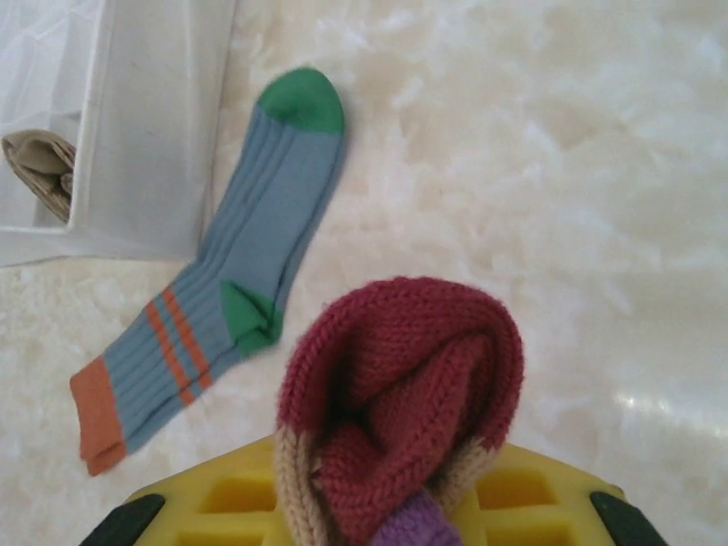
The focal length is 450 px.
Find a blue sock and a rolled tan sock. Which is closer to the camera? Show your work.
Blue sock: at (245, 273), depth ~ 30.7 cm
Rolled tan sock: at (41, 162), depth ~ 27.0 cm
Depths: 27.0 < 30.7
Closer: rolled tan sock
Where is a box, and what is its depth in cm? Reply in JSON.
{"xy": [149, 171], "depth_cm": 28.7}
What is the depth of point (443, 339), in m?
0.061
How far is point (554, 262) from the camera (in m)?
0.233
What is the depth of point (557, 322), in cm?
22.8
